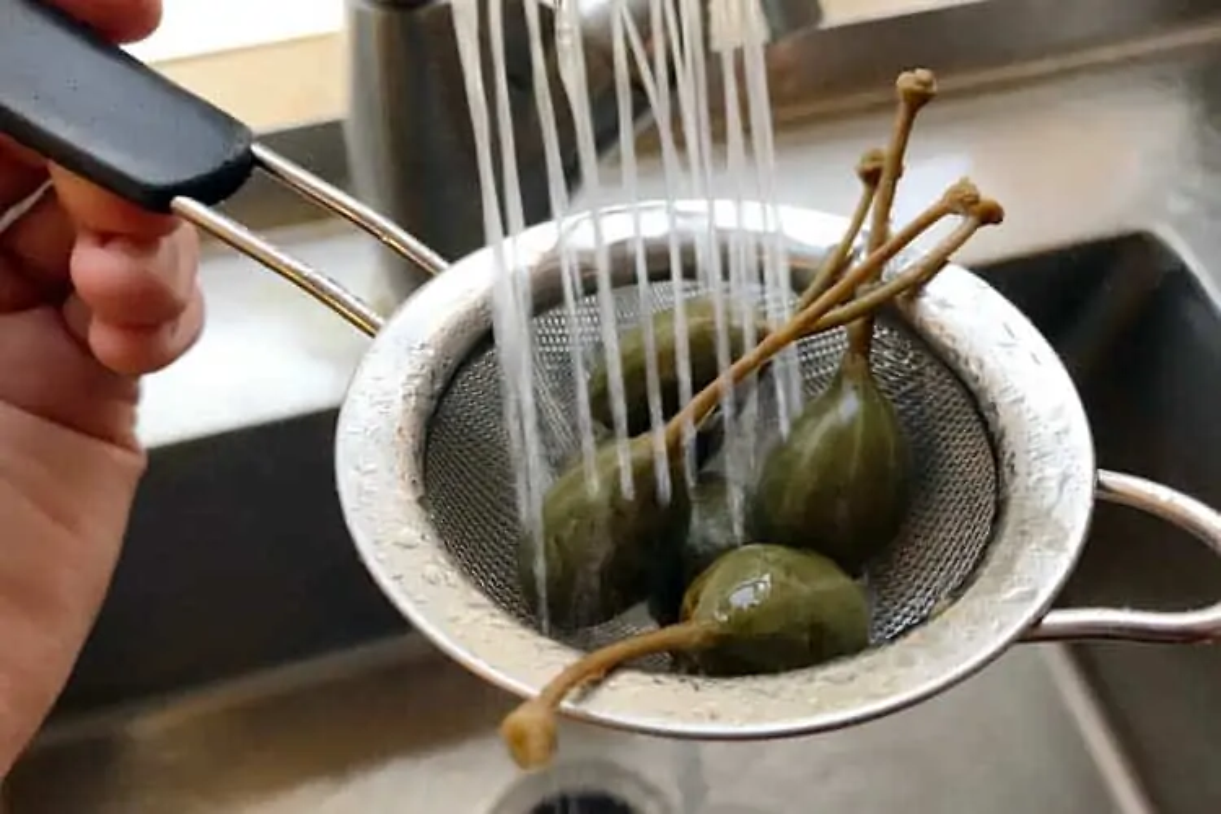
Relative to the camera, is the spot at pixel column 888, row 8 nearer than the metal rim of strainer? Write 1 for yes and 0 for no.
=> 0
Camera-to-fine mesh sieve at column 897, row 375 range?
=> 38.5 cm.
For the log: distance between the caper berry stem at column 816, row 310 and the fine mesh sieve at column 897, row 375?
=> 3.5 cm.
Give the depth of the caper berry stem at column 816, row 310 relative to the camera.
=> 35.3 cm.
I wonder if the spot at pixel column 1195, row 430 is further away from the camera than the spot at pixel column 765, row 396. Write 1 for yes and 0 for no.
=> 1
From this vantage point, how far off is the spot at pixel column 1112, row 625?
=> 33.6 cm.
